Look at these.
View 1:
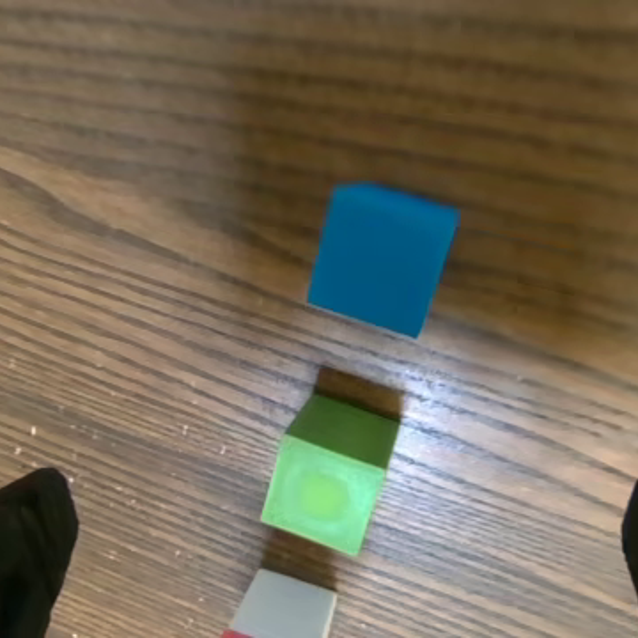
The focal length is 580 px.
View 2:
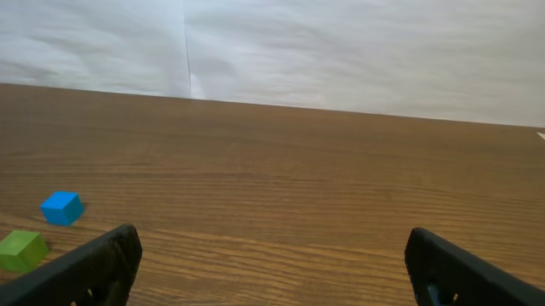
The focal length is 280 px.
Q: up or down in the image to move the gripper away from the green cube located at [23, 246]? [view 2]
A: up
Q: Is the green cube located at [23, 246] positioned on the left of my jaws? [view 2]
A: yes
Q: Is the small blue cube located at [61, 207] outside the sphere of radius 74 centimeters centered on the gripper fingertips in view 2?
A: no
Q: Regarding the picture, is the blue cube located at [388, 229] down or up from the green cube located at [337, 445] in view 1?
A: up
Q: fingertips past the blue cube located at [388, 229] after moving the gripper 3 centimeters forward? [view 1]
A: no
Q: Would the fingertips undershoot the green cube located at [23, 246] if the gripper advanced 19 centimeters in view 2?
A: no
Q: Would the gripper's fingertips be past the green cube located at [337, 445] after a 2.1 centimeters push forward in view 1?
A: no
